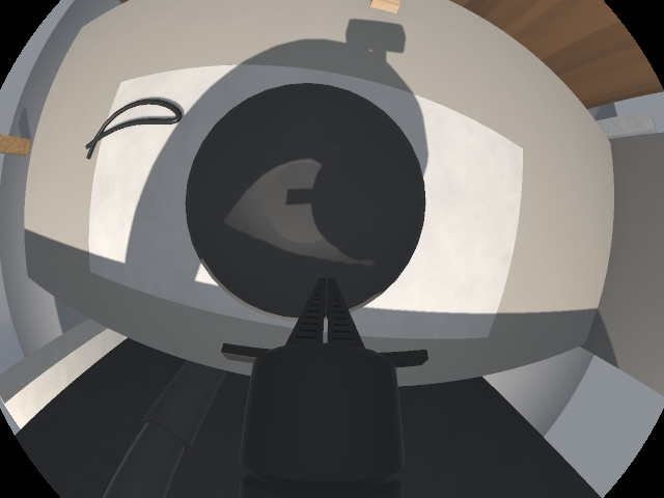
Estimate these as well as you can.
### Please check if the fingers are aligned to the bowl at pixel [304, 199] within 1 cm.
no

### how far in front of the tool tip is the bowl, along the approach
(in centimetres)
7.8 cm

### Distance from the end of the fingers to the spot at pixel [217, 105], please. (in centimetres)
19.6 cm

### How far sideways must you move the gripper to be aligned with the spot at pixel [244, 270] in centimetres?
left by 6.7 cm

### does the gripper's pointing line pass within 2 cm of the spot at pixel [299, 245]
no

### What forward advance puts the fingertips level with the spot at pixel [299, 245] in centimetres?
5.6 cm

